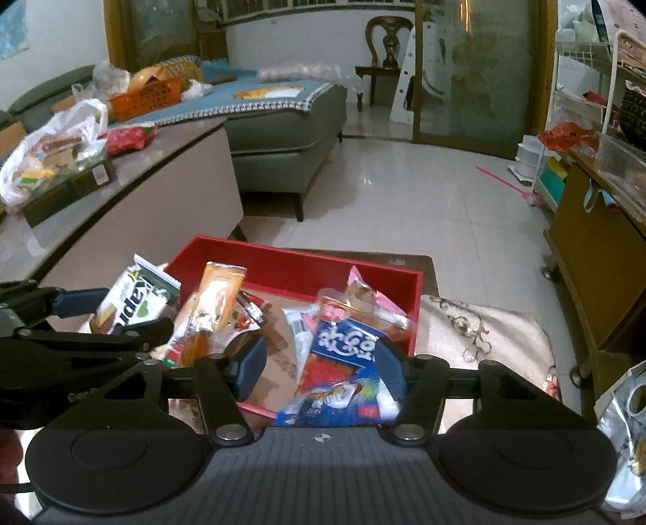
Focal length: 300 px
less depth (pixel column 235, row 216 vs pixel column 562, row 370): Pixel column 562, row 370
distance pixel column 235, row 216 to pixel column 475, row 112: 149.7 centimeters
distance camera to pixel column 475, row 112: 140.7 centimeters
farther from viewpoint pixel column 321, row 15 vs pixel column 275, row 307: Pixel column 321, row 15
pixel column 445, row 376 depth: 8.2 centimeters
